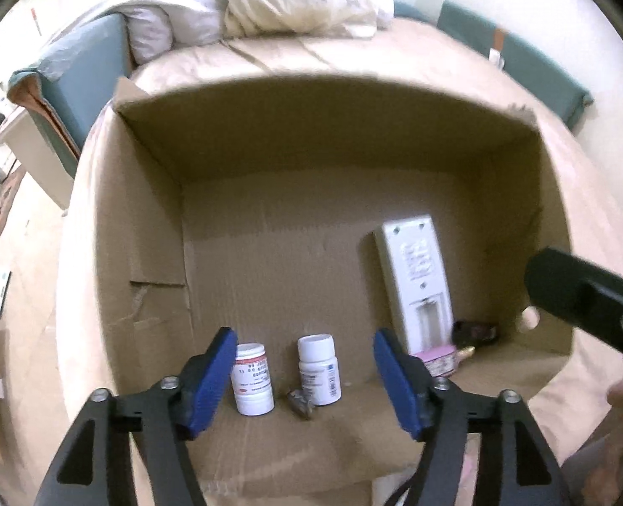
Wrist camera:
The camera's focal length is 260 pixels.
(1) Where in the image do you see a cardboard box, and how far from the camera (in metres)?
Solution: 149,237, 0.12 m
(2) The surface at 278,101 is how far from the camera? Round it.
Solution: About 0.11 m
(3) Work out which of the surface at 122,370 and the white remote control is closer to the camera.
Solution: The surface at 122,370
(4) Find a red-labelled bottle. Give the pixel, then the depth in metres.
Solution: 253,379, 0.15 m
